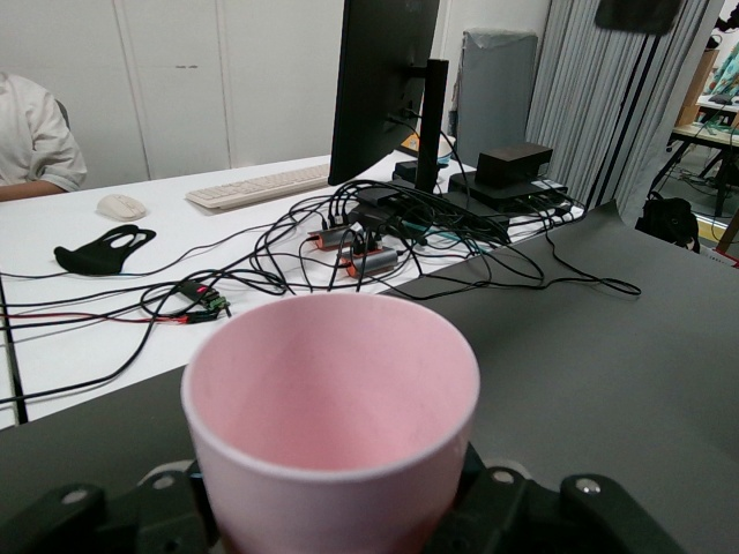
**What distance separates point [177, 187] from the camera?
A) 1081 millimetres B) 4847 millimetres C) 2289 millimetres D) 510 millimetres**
A) 1081 millimetres

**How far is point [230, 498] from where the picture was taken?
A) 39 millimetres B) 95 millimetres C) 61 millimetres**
B) 95 millimetres

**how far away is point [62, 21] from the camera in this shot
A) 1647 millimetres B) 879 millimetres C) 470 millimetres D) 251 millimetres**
A) 1647 millimetres

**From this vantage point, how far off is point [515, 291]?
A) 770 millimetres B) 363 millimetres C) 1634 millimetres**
A) 770 millimetres

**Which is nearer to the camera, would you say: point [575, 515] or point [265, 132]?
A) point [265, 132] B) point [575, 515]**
B) point [575, 515]

